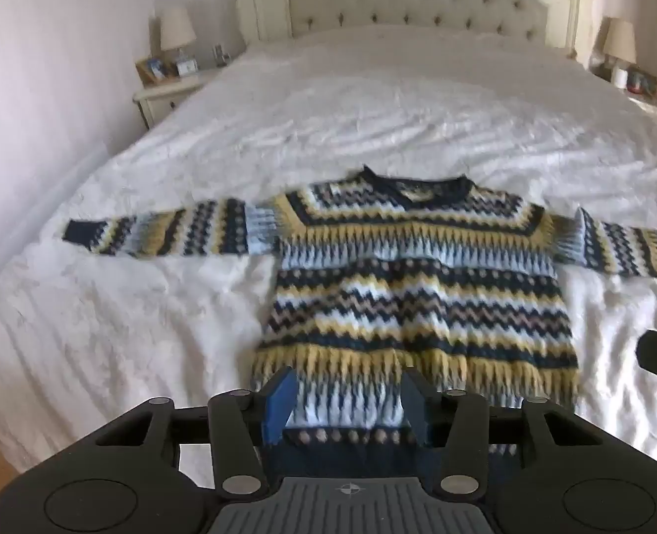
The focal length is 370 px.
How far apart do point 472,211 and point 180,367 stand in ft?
1.534

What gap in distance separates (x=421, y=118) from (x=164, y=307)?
2.306ft

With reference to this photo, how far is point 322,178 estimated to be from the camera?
633 mm

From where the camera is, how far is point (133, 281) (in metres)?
0.486

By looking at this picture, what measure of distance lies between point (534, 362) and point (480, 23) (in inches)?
68.43

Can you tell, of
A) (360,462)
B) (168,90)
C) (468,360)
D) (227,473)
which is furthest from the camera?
(168,90)

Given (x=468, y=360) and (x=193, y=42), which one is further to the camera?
(x=193, y=42)

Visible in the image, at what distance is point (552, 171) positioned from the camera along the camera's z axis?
62.3cm

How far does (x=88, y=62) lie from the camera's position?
120.7 centimetres

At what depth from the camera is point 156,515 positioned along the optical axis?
0.157 ft

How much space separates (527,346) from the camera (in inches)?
14.20

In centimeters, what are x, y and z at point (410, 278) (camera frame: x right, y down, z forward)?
(9.7, 1.3, 43.4)

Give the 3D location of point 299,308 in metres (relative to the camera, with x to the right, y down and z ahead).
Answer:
(-0.035, 0.048, 0.429)

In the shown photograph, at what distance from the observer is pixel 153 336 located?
405mm

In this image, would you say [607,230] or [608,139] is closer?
[607,230]

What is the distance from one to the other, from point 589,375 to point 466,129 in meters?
0.622

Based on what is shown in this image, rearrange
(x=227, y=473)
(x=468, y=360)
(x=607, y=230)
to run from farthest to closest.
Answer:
(x=607, y=230) → (x=468, y=360) → (x=227, y=473)

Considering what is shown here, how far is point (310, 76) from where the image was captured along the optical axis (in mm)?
1128

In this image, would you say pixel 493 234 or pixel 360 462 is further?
pixel 493 234

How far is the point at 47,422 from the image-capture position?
319mm

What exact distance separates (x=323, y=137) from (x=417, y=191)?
0.279 m

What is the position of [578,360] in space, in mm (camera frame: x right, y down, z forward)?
(283, 102, 338)

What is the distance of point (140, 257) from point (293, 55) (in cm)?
117.7
